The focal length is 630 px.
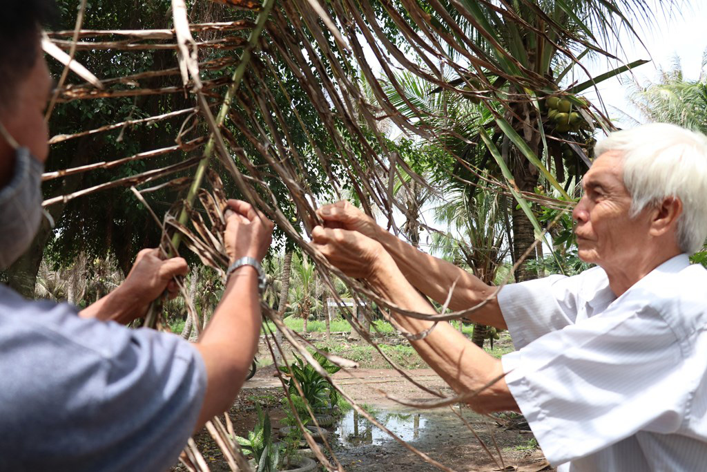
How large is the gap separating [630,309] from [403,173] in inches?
457

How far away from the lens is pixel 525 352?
1216 mm

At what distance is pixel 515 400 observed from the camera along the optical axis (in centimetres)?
122

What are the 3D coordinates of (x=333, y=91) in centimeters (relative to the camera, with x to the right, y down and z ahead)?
(-4, -29, 127)

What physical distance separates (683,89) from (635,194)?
23.3 metres

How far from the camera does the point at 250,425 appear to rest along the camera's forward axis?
9070 mm

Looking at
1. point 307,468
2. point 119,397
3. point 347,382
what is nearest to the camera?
point 119,397

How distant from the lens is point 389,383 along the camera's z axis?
45.4 ft

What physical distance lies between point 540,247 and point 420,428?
364 cm

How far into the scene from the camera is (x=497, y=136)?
727 cm

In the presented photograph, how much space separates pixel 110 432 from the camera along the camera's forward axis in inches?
21.3

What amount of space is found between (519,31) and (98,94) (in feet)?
14.4

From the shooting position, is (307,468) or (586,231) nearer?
(586,231)

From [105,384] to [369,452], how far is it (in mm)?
7598

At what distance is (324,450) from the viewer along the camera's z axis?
6770 millimetres

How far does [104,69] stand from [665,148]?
5.76 meters

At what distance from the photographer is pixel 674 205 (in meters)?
1.28

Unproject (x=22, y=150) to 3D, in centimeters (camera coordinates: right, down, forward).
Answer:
(-29, -8, 56)

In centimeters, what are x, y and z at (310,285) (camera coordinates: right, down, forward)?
(-218, 251, 3169)

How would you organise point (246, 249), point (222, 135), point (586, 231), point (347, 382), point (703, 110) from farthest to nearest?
1. point (703, 110)
2. point (347, 382)
3. point (586, 231)
4. point (222, 135)
5. point (246, 249)

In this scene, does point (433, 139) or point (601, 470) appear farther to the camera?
point (433, 139)

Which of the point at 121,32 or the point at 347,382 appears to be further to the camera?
the point at 347,382

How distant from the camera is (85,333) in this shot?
555mm
